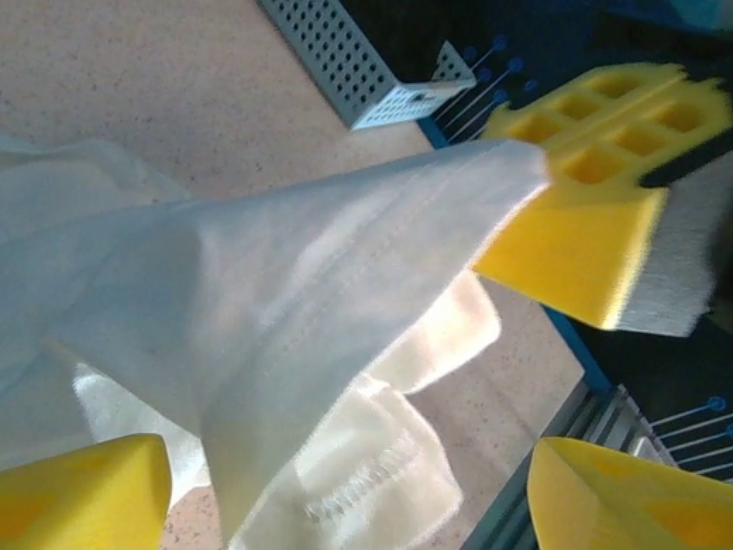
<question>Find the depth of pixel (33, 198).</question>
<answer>0.340 m.</answer>
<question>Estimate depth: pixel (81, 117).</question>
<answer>0.395 m.</answer>
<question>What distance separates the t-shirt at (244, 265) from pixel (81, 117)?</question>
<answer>0.368 m.</answer>
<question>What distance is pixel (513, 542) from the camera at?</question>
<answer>0.466 m.</answer>
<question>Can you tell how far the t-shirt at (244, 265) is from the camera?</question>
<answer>0.101 m.</answer>
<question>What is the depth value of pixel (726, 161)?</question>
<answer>0.107 m.</answer>
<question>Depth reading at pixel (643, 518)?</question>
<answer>0.067 m.</answer>
